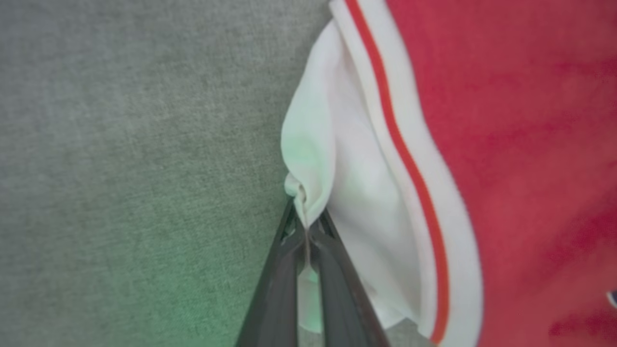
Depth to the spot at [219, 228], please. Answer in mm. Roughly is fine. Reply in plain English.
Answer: The estimated depth of the spot at [219, 228] from the camera is 98 millimetres.
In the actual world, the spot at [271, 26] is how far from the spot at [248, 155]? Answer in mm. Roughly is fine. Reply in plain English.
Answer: A string stretched from the spot at [271, 26] to the spot at [248, 155] would measure 53 millimetres.
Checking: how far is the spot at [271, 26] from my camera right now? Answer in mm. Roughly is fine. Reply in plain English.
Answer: The distance from the camera to the spot at [271, 26] is 95 millimetres.
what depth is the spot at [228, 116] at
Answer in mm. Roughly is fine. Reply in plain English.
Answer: The camera sees the spot at [228, 116] at a depth of 95 millimetres.
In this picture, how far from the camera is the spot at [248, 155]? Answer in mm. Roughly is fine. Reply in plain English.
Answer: The depth of the spot at [248, 155] is 96 millimetres.
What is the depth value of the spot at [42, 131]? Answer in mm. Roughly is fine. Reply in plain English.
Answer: Along the camera's viewing axis, the spot at [42, 131] is 90 millimetres out.
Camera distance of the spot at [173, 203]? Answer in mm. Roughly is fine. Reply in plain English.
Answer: From where the picture was taken, the spot at [173, 203] is about 95 millimetres away.
